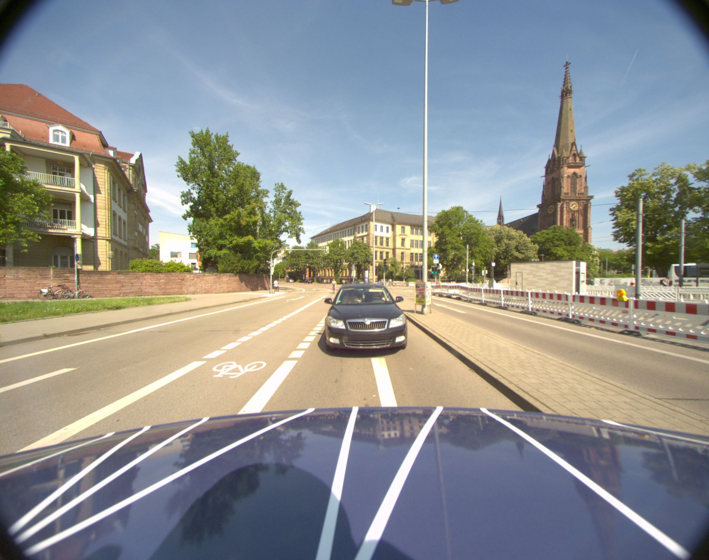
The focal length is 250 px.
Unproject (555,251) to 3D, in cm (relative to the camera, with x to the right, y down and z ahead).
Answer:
(5893, -914, 7339)

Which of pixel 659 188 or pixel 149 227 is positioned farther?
pixel 149 227

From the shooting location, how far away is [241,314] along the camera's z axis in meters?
12.9

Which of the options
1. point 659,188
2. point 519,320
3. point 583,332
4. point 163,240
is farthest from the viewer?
point 163,240

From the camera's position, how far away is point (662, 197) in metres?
42.5

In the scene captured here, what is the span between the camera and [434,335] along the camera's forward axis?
6.69 metres

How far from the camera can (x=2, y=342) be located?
6735mm

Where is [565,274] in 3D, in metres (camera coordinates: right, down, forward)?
(13.63, -0.51, 16.21)

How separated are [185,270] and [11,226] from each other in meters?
10.6

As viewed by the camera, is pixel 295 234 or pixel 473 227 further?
pixel 473 227

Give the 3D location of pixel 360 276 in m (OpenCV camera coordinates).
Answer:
(1.19, -1.78, 69.96)

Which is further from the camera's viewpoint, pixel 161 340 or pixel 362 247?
pixel 362 247

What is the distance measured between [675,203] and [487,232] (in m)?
31.5

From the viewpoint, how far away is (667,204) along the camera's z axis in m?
42.3

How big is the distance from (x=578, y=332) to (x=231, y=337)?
11.1m

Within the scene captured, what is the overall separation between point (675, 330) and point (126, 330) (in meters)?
19.0

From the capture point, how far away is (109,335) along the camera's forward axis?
323 inches

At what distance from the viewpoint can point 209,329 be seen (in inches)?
352

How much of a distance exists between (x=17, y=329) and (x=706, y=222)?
63730 millimetres

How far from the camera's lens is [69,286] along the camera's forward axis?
18.7 m

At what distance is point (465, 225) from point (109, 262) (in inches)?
2566

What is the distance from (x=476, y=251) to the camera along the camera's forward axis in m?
61.1

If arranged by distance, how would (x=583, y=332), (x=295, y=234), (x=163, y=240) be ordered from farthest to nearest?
1. (x=163, y=240)
2. (x=295, y=234)
3. (x=583, y=332)
